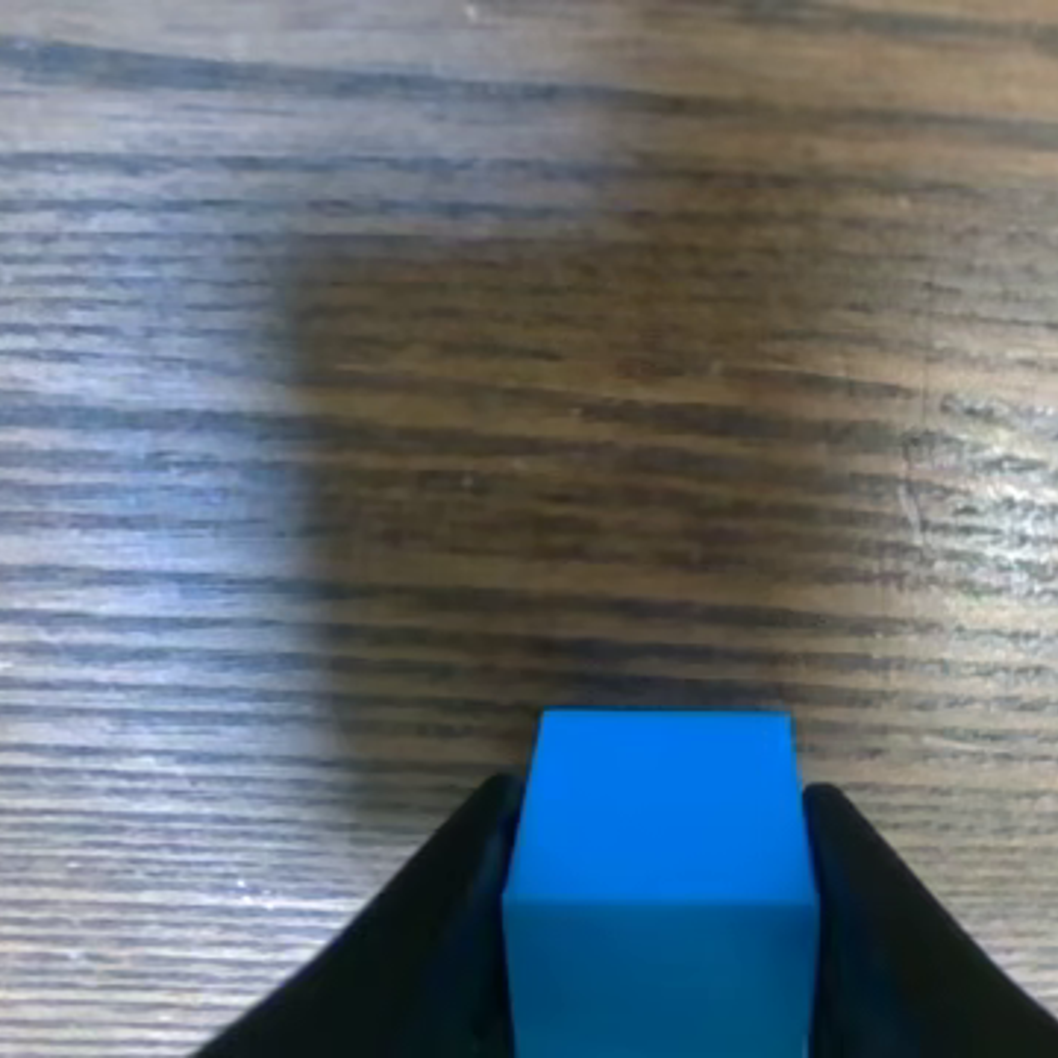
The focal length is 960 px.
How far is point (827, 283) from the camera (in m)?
0.083
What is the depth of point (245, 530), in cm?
9.2
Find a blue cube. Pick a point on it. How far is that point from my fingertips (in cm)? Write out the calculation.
Where the fingertips would meet: pixel (666, 824), depth ~ 9.8 cm
Blue cube: pixel (656, 891), depth ~ 7.7 cm
Ahead = object depth - fingertip depth = 7.7 - 9.8 = -2.1 cm
Right of the fingertips ~ -0.1 cm
Down from the fingertips ~ -0.1 cm
Total distance = sqrt(ahead**2 + right**2 + down**2) = sqrt((-2.1)**2 + (-0.1)**2 + (-0.1)**2) = 2.1 cm
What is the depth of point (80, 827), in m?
0.107
